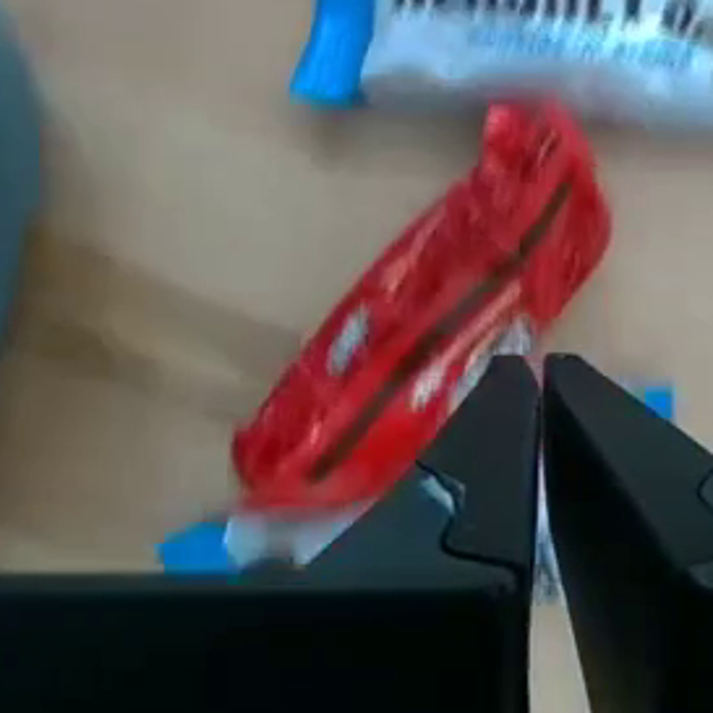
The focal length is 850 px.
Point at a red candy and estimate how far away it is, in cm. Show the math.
Position in the image: (468, 285)
Edges: (293, 509), (583, 135)
Size in pixels = sqrt((583 - 293)^2 + (509 - 135)^2) = 473 px
Physical size: about 7.7 cm
Distance = focal length * physical size / size in pixels = 850 * 7.7 / 473 = 13.8 cm
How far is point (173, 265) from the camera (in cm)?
15.7
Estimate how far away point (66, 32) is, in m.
0.16
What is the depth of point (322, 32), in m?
0.15
